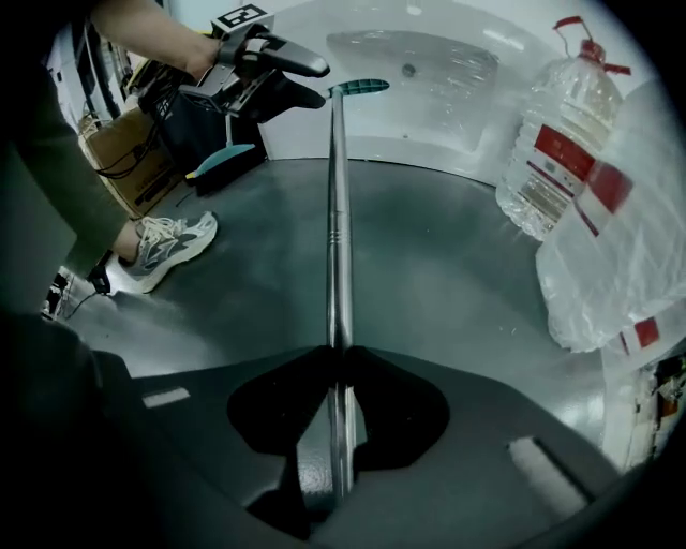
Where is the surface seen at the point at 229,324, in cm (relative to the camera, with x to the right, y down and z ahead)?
(-16.4, 8.0, 20.1)

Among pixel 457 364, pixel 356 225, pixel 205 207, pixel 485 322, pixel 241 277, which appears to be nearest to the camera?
pixel 457 364

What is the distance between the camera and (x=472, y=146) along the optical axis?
1.100 ft

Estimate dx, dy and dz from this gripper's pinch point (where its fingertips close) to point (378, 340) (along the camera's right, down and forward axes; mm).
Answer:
(51, 34, 78)

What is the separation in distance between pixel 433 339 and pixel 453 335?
0.102 ft

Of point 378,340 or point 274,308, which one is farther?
point 274,308

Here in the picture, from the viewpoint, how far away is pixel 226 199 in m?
0.397

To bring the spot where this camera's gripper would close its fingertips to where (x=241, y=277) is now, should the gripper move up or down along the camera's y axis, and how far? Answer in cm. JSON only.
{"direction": "up", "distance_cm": 4.0}

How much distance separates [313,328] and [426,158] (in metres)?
0.576

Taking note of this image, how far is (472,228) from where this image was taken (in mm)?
285

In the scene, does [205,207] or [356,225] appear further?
[205,207]

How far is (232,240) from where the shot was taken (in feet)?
0.970

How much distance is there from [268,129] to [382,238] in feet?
1.940

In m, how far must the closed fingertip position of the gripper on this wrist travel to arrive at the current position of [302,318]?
0.107

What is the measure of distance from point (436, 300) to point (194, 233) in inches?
18.24

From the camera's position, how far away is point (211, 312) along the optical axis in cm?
21.1

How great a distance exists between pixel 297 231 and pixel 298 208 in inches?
2.97

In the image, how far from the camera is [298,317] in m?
0.204

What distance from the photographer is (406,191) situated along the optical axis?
36.6cm

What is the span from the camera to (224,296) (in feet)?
0.741

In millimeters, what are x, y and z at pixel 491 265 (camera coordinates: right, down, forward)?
(271, -7, 232)

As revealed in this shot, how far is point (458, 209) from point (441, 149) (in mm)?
240

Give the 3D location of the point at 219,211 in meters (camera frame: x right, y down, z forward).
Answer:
(-0.337, -0.158, 0.365)

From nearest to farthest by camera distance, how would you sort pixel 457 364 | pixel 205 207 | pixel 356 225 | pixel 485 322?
pixel 457 364
pixel 485 322
pixel 356 225
pixel 205 207

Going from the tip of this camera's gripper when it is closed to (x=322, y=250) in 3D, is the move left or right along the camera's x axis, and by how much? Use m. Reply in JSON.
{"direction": "left", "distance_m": 0.027}

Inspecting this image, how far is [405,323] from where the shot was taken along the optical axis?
19.4cm

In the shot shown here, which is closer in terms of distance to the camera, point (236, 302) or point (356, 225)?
point (236, 302)
